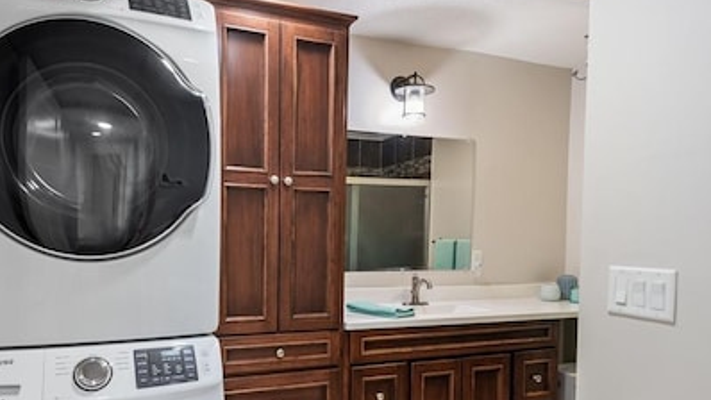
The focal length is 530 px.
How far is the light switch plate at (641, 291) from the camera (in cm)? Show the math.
Opposite edges: (607, 295), (676, 294)
Actual size: about 16.0 cm
Size in pixels = sqrt((676 - 607)^2 + (295 - 294)^2) = 69 px
Depth = focal length * actual size / size in pixels = 530 * 16.0 / 69 = 122.9 cm
